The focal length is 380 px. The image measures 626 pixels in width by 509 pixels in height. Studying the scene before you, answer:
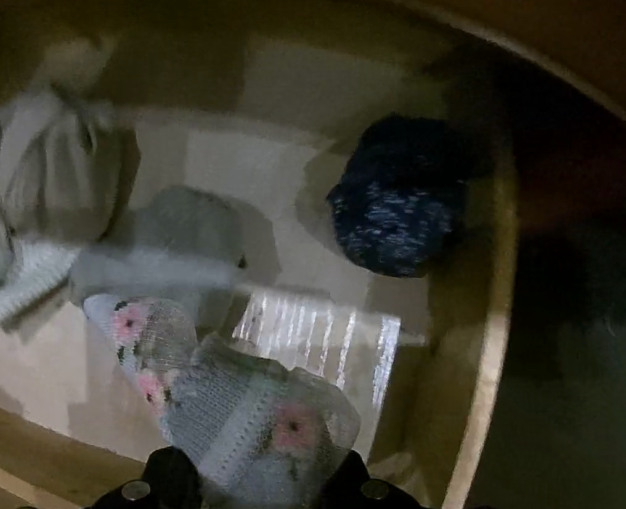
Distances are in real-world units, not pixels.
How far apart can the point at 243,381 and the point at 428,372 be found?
5.21 inches

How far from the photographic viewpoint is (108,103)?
8.54 inches

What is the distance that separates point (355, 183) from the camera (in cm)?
18.4

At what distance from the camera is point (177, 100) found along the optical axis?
0.218m

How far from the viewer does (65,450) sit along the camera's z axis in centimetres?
16.8

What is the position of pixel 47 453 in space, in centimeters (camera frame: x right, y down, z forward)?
(-15.3, 11.2, 15.8)

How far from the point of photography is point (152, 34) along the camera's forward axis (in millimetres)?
230

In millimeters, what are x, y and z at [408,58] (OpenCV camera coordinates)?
(71, -141, 240)

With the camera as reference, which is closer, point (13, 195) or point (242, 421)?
point (242, 421)

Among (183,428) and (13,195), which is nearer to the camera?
(183,428)

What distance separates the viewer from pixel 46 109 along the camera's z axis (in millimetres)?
204

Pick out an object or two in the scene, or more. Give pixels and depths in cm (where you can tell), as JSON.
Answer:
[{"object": "drawer", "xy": [485, 334]}, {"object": "floral underwear", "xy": [251, 427], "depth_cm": 8.5}]

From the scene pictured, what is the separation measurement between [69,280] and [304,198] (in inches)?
5.74

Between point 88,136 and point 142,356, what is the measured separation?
0.559 feet

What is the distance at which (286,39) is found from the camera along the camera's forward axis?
0.235 metres

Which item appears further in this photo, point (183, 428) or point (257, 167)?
point (257, 167)

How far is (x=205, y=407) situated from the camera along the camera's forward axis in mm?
89
